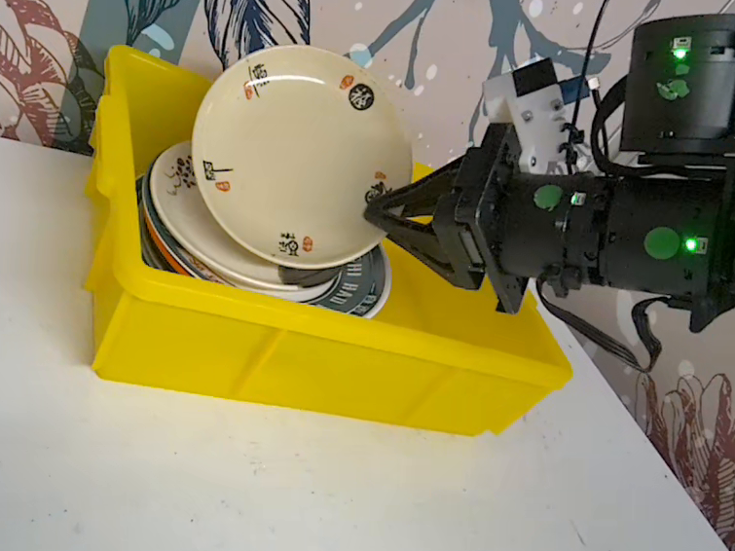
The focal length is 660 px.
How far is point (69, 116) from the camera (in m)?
0.553
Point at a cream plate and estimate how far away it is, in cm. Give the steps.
Location: (298, 159)
Edges: (253, 252), (345, 57)
Size in the image = sqrt((345 - 253)^2 + (252 - 57)^2) = 216 px
Actual size: about 14.6 cm
Depth = focal length * actual size / size in the image = 660 * 14.6 / 216 = 44.6 cm
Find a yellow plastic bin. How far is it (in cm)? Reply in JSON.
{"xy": [312, 361], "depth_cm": 43.6}
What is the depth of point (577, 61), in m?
0.713
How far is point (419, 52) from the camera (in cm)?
64.0
